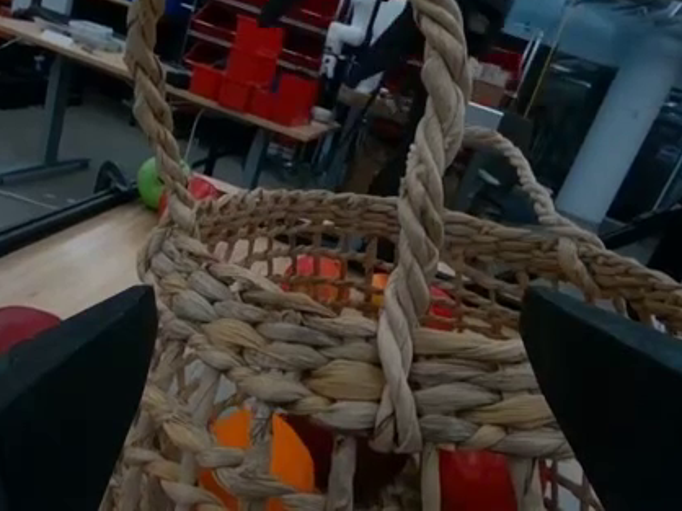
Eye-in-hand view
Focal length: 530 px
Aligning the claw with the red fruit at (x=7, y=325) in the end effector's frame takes 19 cm to the left and 12 cm down.
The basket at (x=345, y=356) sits 3 cm from the gripper's fingertips.
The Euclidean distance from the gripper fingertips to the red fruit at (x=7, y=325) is 29 cm.
